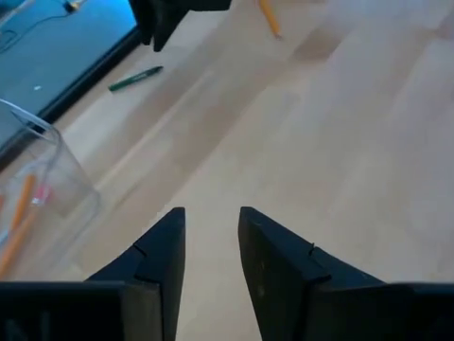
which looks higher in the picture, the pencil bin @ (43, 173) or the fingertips The pencil bin @ (43, 173).
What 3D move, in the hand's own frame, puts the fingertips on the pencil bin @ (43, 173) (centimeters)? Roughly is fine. Left 20 cm, down 9 cm, forward 29 cm.
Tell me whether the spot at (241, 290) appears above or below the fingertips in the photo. Below.
